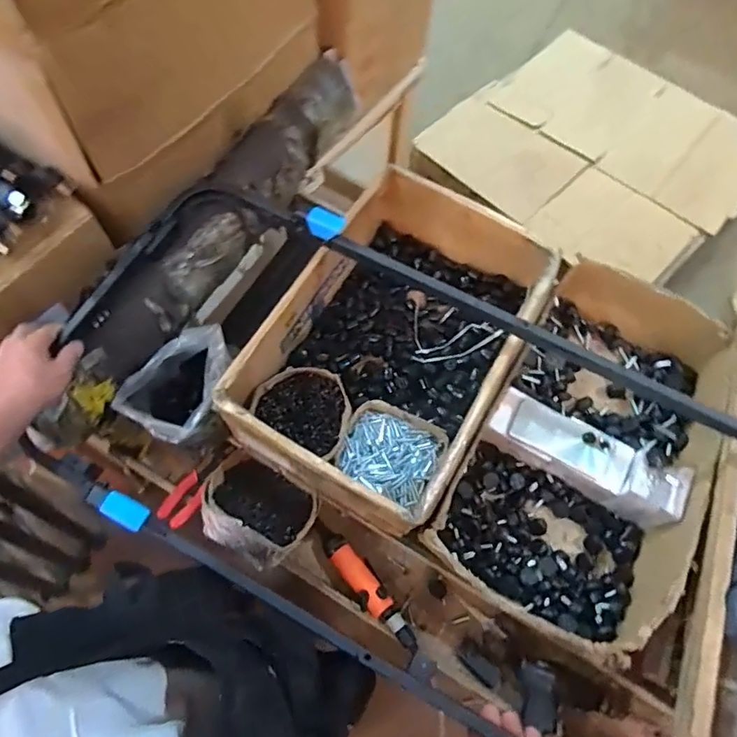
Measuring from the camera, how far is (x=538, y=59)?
6.735 ft

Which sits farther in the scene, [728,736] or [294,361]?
[294,361]

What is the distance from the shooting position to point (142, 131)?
2.400ft

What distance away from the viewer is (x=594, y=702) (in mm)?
781

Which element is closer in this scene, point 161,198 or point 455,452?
point 455,452

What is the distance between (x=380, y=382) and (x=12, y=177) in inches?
24.25

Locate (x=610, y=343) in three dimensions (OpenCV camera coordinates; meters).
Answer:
(0.453, -0.046, 0.990)

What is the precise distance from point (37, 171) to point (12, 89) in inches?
4.66

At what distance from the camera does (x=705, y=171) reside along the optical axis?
74.57 inches

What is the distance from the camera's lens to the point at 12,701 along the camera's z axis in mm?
282

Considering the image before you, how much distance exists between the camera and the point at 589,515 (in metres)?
0.859

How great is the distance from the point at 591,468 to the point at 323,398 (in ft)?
1.443

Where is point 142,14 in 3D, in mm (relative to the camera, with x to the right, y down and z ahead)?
(-271, -424, 634)

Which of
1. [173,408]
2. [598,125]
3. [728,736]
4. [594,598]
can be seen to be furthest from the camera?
[598,125]

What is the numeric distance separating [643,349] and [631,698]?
58.5 centimetres

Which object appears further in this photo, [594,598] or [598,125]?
[598,125]

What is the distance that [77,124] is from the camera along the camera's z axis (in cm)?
69.3

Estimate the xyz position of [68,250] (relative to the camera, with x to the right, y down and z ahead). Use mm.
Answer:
(-449, -176, 790)

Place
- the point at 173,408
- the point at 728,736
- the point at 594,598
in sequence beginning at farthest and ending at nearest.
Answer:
the point at 173,408, the point at 594,598, the point at 728,736

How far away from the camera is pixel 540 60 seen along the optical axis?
206.9cm

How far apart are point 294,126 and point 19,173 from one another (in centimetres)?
44.0

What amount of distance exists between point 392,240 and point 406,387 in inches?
11.78

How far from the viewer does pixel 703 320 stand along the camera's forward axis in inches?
35.58
